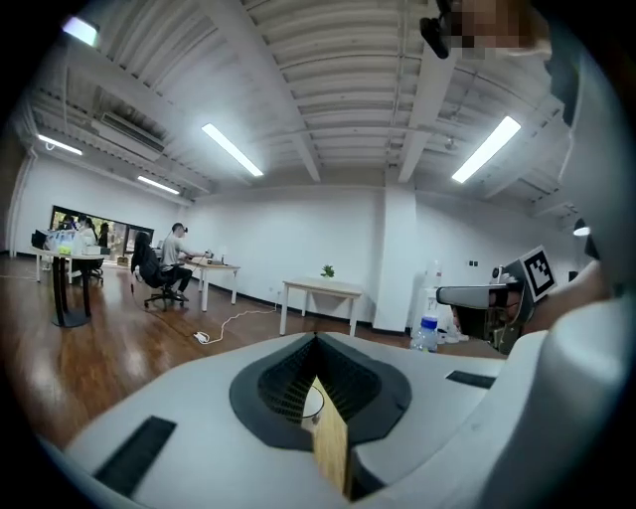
### The surface at column 194, row 164: how much farther than the surface at column 248, row 137 (m)? No need to be exact. Answer in a sentence.
Relative to the camera, the surface at column 194, row 164 is deeper than the surface at column 248, row 137 by 0.7 m.

### So how much further back is the surface at column 234, row 246 than the bottle at pixel column 429, row 333, then (m)? No need to be exact. Answer in a sentence.
Relative to the camera, the surface at column 234, row 246 is deeper than the bottle at pixel column 429, row 333 by 2.9 m.

### What's the z-distance of the surface at column 242, row 294 from the camera (m)? No need to be exact. Answer in a sentence.
The surface at column 242, row 294 lies at roughly 3.0 m from the camera.

### Give me the range from the camera to the surface at column 376, row 121. (in m) No need to be exact. Answer in a sentence.
As far as I can tell, the surface at column 376, row 121 is 1.5 m from the camera.

### What depth does the camera see the surface at column 282, row 276 at (m)? No need to be exact. Answer in a sentence.
Relative to the camera, the surface at column 282, row 276 sits at a depth of 2.8 m.

